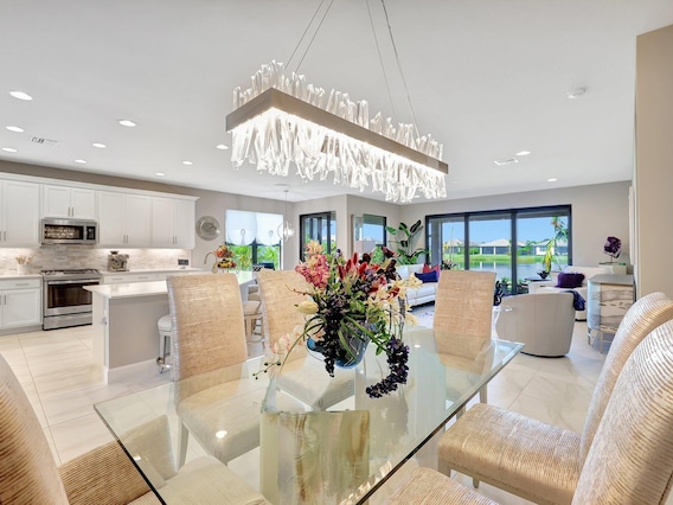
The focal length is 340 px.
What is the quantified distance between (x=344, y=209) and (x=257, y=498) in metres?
7.24

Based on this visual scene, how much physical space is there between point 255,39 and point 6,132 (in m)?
3.64

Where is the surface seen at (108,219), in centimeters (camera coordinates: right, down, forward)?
(-401, -57, 591)

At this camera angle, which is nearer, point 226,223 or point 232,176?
point 232,176

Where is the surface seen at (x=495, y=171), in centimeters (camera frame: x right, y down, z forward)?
(268, -137, 574)

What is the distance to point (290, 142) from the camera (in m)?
1.70

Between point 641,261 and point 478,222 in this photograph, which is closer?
point 641,261

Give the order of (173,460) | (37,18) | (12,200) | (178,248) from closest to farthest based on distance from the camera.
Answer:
(173,460) < (37,18) < (12,200) < (178,248)

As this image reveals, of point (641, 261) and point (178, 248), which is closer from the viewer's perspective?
point (641, 261)

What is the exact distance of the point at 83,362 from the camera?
386 cm

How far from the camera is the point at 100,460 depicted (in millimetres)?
1108

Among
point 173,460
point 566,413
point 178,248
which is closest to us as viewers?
point 173,460

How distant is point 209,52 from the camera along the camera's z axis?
2325 millimetres

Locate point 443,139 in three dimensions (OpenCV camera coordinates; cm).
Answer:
(130, -137, 412)

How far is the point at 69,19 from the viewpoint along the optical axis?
199 centimetres

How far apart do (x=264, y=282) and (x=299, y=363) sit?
2.08 feet

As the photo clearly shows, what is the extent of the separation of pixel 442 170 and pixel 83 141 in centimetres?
432

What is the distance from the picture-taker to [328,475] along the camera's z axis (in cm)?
109

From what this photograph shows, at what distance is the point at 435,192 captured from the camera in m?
2.84

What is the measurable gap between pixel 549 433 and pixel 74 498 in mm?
1820

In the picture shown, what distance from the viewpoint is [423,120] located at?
354cm

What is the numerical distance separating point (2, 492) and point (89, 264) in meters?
6.72

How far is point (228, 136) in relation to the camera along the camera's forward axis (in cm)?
399
